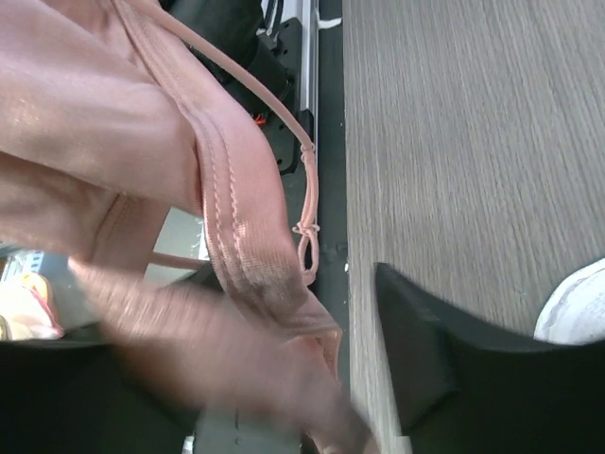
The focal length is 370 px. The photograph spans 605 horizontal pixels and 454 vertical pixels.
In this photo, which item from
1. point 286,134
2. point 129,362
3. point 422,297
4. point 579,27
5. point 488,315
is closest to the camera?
point 129,362

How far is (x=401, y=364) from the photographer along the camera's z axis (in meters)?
0.109

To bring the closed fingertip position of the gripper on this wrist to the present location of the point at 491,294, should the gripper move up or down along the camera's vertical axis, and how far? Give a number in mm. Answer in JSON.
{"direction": "down", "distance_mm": 26}

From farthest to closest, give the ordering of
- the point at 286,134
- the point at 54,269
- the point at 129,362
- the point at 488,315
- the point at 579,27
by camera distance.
the point at 54,269, the point at 286,134, the point at 579,27, the point at 488,315, the point at 129,362

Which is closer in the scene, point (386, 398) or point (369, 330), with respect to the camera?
point (386, 398)

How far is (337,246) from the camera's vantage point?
1.016 ft

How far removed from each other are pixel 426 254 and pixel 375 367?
8.7cm

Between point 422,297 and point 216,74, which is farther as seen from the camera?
point 216,74

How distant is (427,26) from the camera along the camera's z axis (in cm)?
33.1

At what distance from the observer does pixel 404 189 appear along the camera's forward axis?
29.1cm

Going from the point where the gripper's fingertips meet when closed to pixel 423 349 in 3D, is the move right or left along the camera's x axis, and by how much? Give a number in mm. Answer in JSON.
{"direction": "right", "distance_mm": 32}

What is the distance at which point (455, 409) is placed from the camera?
7.1cm

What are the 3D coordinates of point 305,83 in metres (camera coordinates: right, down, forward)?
(0.002, -0.148, 0.382)

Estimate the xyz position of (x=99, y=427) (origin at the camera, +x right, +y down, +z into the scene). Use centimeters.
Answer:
(-3.7, 3.6, 6.6)

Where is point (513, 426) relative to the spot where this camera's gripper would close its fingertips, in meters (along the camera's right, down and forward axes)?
(0.035, 0.013, -0.092)

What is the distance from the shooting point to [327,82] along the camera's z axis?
0.379 meters

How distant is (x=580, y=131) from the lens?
239 mm

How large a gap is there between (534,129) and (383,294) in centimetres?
20.1

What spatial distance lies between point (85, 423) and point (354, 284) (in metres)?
0.238

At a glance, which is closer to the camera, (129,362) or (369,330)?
(129,362)

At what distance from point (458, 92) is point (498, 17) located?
7.1 cm

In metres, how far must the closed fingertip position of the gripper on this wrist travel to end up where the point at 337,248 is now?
0.163

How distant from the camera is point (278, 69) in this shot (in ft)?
1.180

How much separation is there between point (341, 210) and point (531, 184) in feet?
0.462

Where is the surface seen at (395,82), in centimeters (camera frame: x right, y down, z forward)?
(8.2, -12.8, 32.9)

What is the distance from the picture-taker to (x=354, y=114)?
342 millimetres

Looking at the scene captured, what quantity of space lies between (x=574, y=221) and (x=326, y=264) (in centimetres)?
17.4
